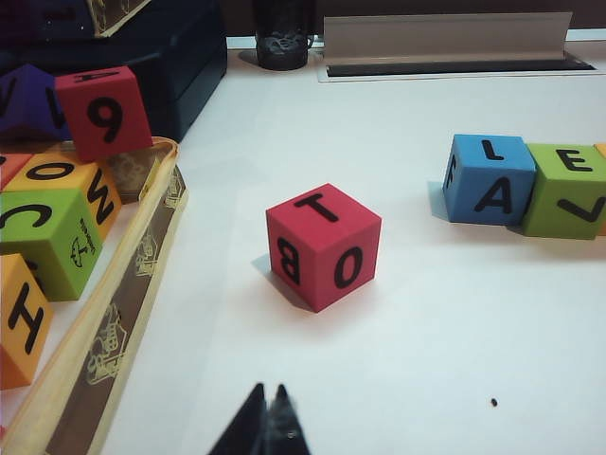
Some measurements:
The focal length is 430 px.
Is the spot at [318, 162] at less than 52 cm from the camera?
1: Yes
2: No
1
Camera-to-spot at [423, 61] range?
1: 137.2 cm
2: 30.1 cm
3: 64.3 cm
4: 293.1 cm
3
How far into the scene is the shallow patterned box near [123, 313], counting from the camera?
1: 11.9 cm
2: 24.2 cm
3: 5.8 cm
2
